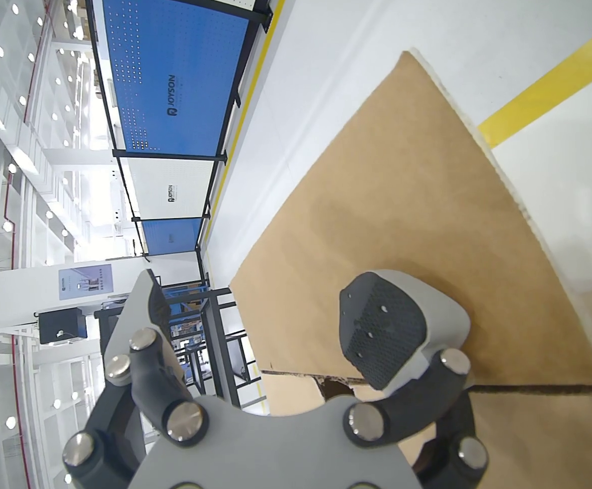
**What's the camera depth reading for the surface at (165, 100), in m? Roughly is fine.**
1.8 m

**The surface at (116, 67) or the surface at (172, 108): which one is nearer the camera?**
The surface at (116, 67)

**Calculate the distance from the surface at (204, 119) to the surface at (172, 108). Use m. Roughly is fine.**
0.3 m

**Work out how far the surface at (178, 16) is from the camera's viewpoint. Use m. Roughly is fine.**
1.3 m

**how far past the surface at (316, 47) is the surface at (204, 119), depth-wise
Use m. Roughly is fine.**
0.8 m

